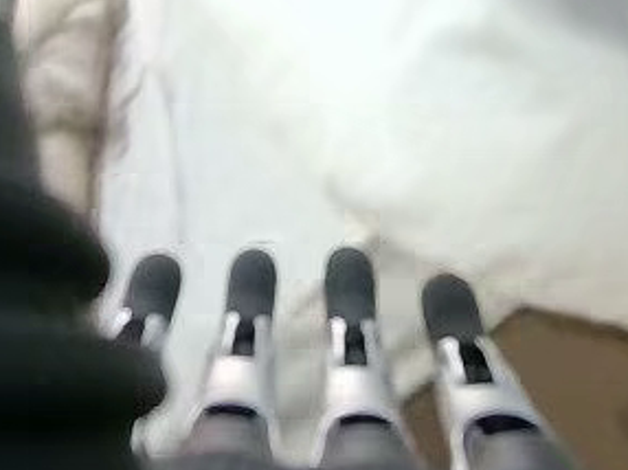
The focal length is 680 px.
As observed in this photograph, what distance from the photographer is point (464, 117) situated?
14.76 inches

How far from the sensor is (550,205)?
0.360 m

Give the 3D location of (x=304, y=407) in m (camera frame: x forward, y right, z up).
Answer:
(0.609, -0.011, -0.145)

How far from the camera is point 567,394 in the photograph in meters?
0.493

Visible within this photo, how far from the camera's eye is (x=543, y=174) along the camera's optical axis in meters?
0.357

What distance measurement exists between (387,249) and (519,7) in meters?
0.201

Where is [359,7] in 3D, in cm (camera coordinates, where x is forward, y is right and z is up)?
(42.7, 2.7, 14.4)

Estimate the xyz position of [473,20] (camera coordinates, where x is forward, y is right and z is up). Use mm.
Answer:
(360, 82, 112)

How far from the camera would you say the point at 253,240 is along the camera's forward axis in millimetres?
579

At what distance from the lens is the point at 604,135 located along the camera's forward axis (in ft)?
1.114

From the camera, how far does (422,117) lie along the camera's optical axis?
1.285ft

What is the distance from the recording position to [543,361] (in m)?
0.505

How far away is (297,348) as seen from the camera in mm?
568

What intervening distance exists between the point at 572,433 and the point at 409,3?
0.983 feet
